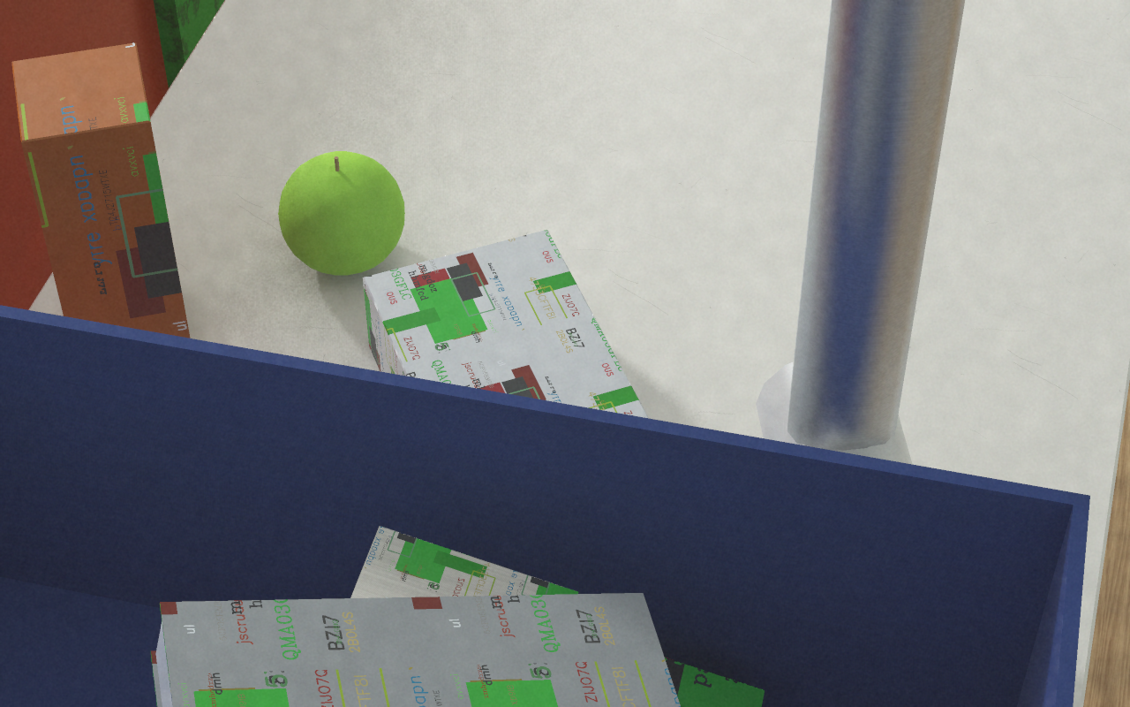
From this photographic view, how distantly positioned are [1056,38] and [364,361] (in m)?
0.560

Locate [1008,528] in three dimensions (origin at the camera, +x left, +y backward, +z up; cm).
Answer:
(-19.8, -95.8, -7.8)

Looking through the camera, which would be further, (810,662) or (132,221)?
(132,221)

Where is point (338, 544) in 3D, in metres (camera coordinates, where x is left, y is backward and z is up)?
(0.115, -1.084, -0.097)

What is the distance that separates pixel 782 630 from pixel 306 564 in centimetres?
24.7

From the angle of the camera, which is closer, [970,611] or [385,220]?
[970,611]

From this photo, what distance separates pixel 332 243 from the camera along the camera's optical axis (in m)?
1.297

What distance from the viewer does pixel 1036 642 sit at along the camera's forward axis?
1.002 meters

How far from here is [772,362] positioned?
50.92 inches

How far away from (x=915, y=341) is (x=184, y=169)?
489mm

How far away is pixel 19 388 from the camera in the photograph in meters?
1.050

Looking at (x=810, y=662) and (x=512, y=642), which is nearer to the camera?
(x=512, y=642)

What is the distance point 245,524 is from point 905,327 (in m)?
0.346

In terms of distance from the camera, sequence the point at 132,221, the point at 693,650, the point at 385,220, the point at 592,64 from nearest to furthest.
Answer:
the point at 693,650 → the point at 132,221 → the point at 385,220 → the point at 592,64

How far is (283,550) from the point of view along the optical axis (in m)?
1.098

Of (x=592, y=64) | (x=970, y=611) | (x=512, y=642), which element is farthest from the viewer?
(x=592, y=64)

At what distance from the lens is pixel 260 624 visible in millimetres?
893

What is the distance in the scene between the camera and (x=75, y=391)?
3.417 ft

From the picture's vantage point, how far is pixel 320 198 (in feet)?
4.244

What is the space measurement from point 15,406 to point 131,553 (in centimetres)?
11.5

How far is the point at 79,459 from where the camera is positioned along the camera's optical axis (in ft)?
3.549

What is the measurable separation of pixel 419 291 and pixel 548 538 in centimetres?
25.6

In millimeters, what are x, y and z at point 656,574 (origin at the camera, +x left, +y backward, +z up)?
(-44, -1042, -108)
